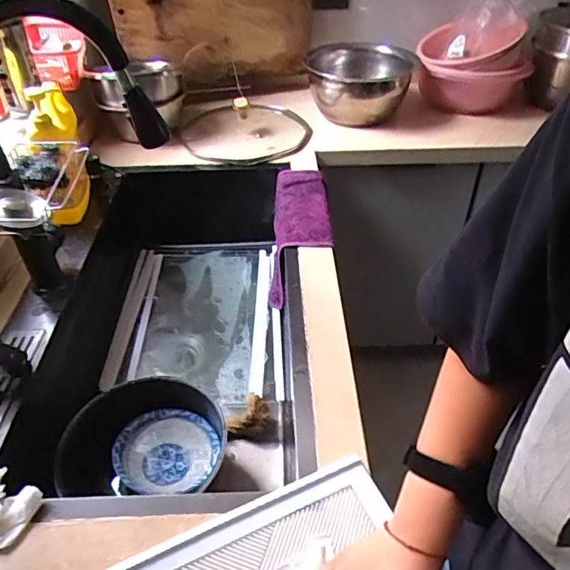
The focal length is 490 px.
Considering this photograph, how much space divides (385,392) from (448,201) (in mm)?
536

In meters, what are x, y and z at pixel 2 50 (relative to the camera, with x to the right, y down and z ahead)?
(-0.536, -0.445, 0.931)

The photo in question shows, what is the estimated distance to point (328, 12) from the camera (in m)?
1.479

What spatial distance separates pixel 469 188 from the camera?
1280 mm

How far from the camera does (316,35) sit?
1468 mm

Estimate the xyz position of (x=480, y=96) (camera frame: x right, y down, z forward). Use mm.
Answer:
(533, -514, 1336)

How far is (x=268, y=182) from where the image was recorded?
3.950ft

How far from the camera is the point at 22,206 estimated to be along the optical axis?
65.0 centimetres

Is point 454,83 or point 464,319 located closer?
point 464,319

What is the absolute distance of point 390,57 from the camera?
4.399ft

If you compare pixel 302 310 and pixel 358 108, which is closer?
pixel 302 310

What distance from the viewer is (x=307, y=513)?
514mm

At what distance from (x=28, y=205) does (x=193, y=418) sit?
1.322 feet

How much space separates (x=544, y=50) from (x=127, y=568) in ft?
4.988

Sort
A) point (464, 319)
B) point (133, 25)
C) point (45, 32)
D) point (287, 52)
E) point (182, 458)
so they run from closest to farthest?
point (464, 319) → point (182, 458) → point (45, 32) → point (133, 25) → point (287, 52)

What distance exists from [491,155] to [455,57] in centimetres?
30.6

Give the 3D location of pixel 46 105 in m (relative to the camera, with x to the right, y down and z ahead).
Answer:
(-0.403, -0.303, 0.827)

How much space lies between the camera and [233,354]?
0.923m

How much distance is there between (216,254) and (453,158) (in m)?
0.645

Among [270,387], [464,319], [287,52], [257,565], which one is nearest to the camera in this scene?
[464,319]

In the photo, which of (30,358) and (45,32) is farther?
(45,32)

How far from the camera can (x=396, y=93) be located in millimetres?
1281

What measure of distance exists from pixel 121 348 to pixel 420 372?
0.840m
